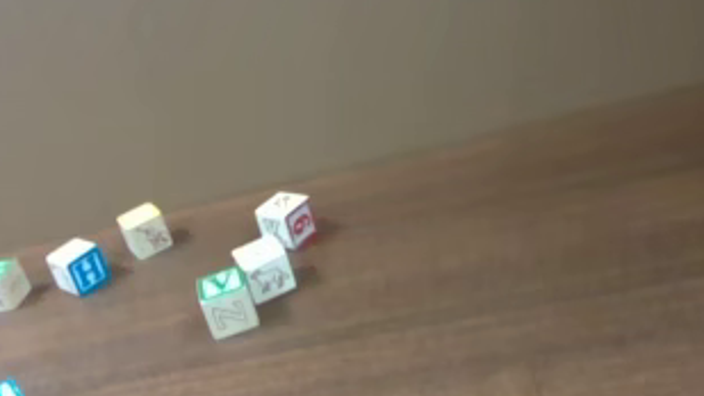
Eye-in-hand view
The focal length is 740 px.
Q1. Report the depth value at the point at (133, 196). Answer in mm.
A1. Around 640 mm.

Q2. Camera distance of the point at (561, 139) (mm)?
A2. 580 mm.

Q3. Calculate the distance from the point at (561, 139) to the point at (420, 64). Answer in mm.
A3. I get 126 mm.

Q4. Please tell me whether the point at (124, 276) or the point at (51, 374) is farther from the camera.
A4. The point at (124, 276), it's more distant.

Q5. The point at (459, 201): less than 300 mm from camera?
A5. No.

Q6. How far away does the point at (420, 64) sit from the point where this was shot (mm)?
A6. Depth: 606 mm.

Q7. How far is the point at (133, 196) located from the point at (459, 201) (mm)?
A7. About 289 mm, straight-line.

